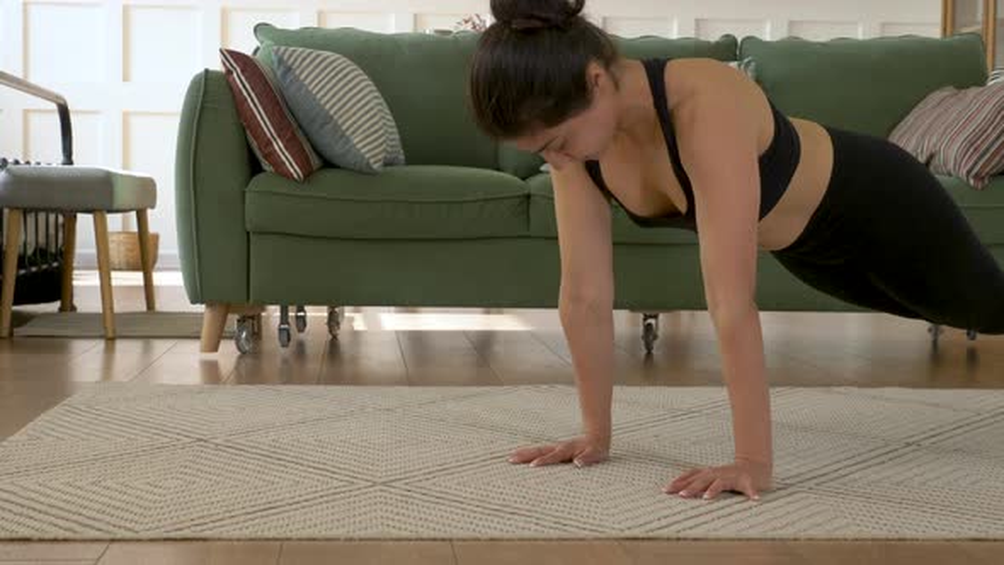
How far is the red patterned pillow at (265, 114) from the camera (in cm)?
292.2
